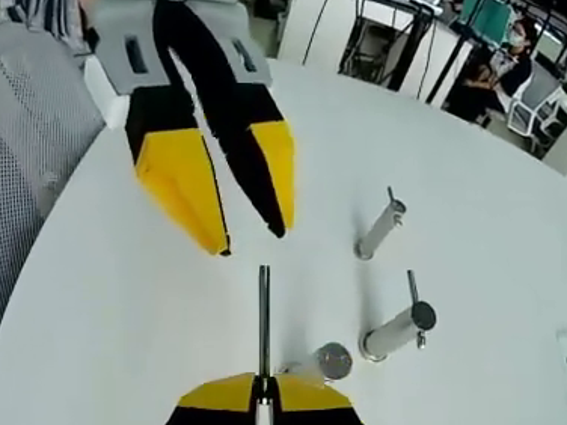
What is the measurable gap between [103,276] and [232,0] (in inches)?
7.74

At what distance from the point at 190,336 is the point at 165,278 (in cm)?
4.7

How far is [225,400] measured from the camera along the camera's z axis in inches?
3.21

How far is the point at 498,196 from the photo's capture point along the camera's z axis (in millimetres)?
409

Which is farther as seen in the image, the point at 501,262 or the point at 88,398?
the point at 501,262

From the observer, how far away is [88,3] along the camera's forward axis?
0.12 metres

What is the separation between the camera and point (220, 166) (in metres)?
0.29

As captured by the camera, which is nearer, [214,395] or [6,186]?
[214,395]

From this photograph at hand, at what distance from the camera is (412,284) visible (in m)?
0.18

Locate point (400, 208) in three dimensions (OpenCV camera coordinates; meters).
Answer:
(0.085, -0.004, 0.222)

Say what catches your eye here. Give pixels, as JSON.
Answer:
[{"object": "thin cotter pin", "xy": [263, 311]}]

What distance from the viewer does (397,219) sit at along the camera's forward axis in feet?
0.73

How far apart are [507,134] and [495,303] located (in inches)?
106.64

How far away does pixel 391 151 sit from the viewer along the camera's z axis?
387 millimetres

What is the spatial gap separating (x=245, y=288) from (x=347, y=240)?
103 millimetres

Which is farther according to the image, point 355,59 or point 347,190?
point 355,59

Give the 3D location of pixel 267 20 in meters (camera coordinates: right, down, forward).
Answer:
(-0.113, -2.063, 2.980)

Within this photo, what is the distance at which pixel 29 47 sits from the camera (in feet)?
0.65
